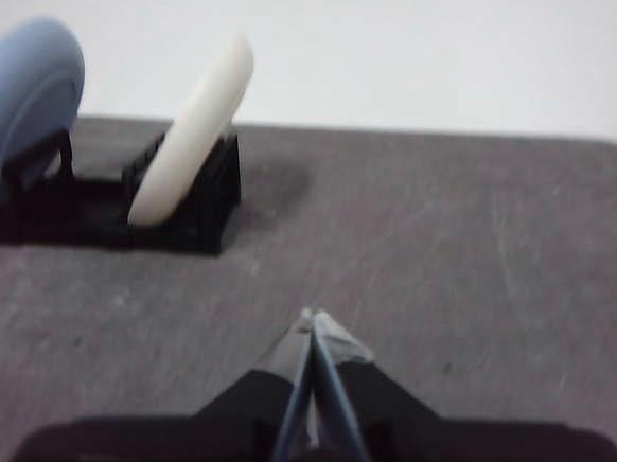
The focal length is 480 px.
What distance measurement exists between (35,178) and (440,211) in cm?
41.3

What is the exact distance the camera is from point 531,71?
0.711 m

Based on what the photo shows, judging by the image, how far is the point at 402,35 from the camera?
2.305 ft

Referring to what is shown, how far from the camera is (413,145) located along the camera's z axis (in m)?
0.700

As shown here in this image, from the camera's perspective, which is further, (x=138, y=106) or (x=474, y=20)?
(x=138, y=106)

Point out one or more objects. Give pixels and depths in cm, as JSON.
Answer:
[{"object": "dish", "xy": [191, 129], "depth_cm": 34.3}, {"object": "blue plate", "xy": [19, 102], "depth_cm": 37.9}]

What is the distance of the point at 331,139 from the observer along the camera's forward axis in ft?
2.350

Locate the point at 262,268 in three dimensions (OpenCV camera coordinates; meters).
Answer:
(-0.040, 0.033, 0.413)

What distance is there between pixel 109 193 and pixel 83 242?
0.326ft

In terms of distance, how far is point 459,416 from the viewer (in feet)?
0.925

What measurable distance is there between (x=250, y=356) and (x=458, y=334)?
149 millimetres

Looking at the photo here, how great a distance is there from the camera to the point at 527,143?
2.349ft

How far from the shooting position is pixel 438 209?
51.7 cm

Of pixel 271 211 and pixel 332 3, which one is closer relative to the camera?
pixel 271 211

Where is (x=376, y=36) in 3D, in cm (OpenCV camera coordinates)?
(10.1, -28.7, 70.6)

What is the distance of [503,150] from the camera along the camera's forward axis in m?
0.684

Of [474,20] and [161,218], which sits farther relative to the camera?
[474,20]

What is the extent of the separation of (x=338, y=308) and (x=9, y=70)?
0.304 m
